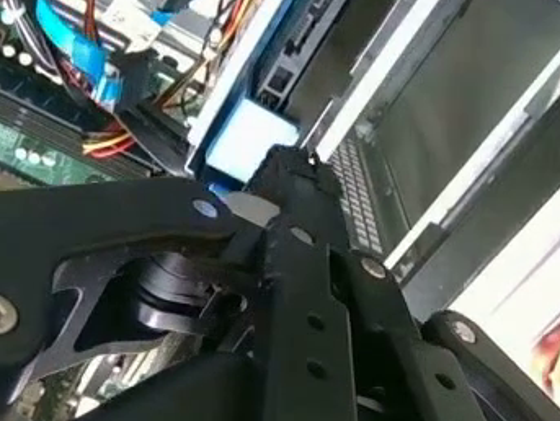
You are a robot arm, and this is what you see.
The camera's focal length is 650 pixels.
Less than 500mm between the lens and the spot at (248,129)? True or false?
True.

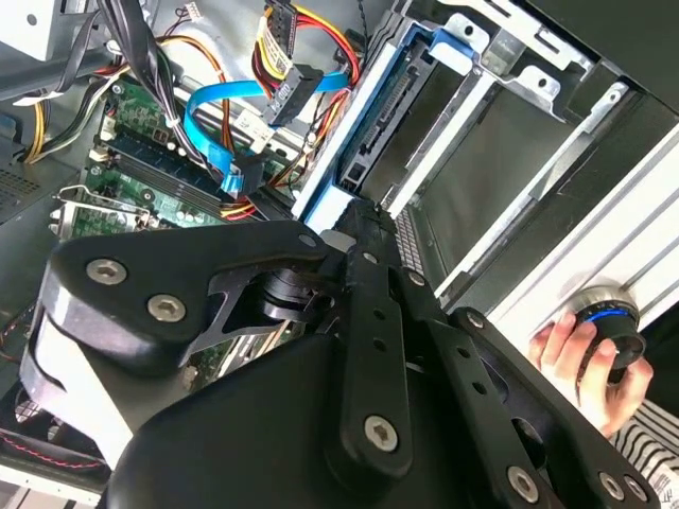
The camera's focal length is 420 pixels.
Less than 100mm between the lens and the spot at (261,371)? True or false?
True.

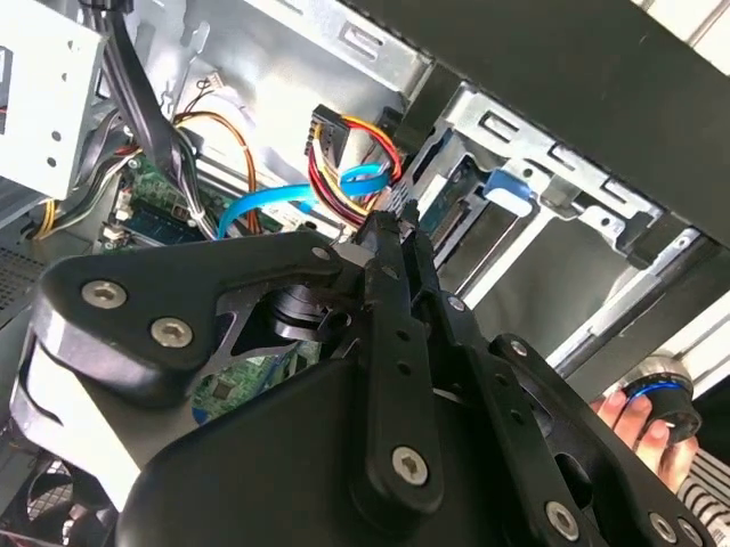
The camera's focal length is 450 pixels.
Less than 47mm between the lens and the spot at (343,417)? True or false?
False.

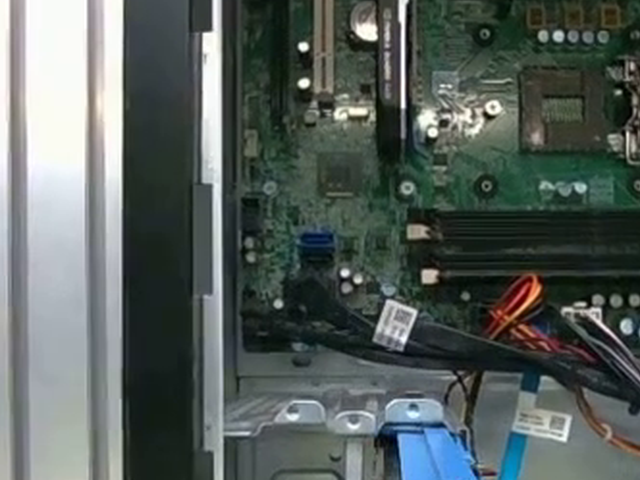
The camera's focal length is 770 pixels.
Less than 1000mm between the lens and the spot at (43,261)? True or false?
True.

